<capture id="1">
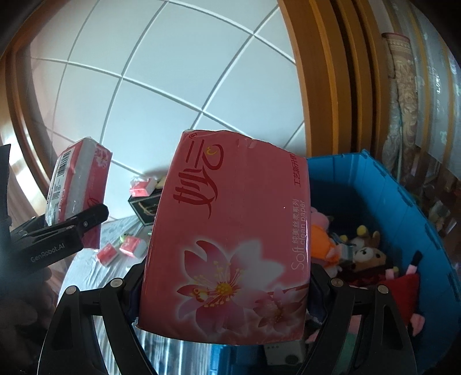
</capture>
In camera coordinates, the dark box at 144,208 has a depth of 80.2 cm.
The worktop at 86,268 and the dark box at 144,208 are 52.2 cm apart.
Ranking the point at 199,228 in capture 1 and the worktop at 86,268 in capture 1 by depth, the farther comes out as the worktop at 86,268 in capture 1.
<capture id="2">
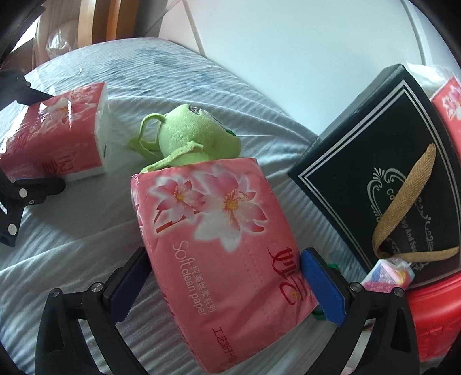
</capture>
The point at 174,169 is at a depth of 10.2 cm.
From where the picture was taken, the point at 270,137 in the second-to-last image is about 78.1 cm away.
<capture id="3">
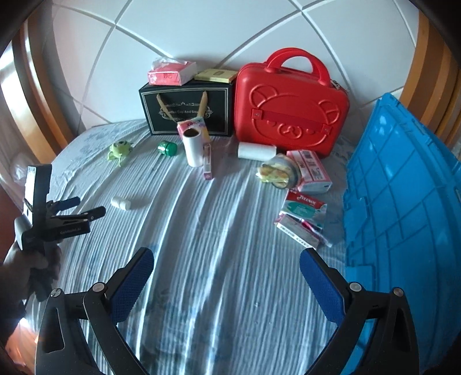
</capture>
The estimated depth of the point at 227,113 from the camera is 46.9 cm.
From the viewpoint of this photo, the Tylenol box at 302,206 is 37.6 cm away.
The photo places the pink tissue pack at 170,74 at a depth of 35.8 cm.
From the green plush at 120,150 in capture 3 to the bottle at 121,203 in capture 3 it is 19.0 cm.
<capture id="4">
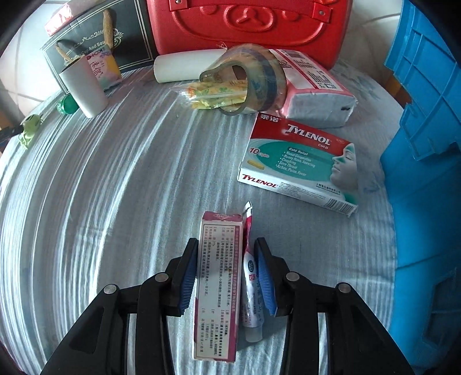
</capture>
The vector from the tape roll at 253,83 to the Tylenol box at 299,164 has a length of 7.3 cm.
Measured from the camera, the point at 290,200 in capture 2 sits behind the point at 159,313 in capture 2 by 9.1 cm.
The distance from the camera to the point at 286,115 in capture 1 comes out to 71.8 cm.
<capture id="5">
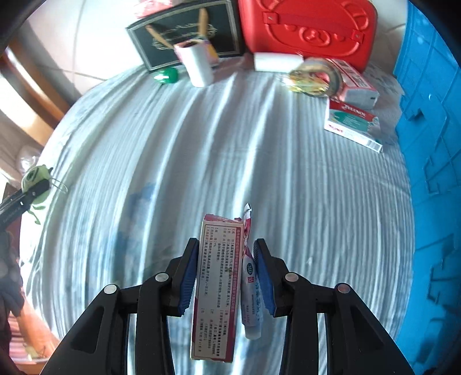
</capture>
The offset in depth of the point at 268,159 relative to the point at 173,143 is -3.8 cm.
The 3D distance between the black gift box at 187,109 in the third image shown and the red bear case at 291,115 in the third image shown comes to 29.1 cm.
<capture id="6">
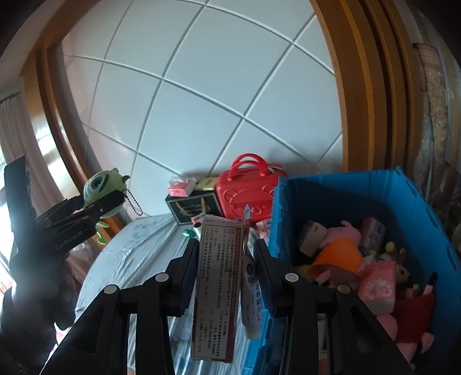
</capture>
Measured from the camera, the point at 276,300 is 6.5 cm away.
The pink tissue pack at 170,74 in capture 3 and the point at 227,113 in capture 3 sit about 19.8 cm from each other.
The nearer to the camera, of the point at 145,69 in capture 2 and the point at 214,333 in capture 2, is the point at 214,333 in capture 2.
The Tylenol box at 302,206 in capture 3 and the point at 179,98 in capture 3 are 43.3 cm apart.
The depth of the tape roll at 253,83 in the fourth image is 11.3 cm.
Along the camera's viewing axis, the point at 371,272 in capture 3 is 16.5 cm out.
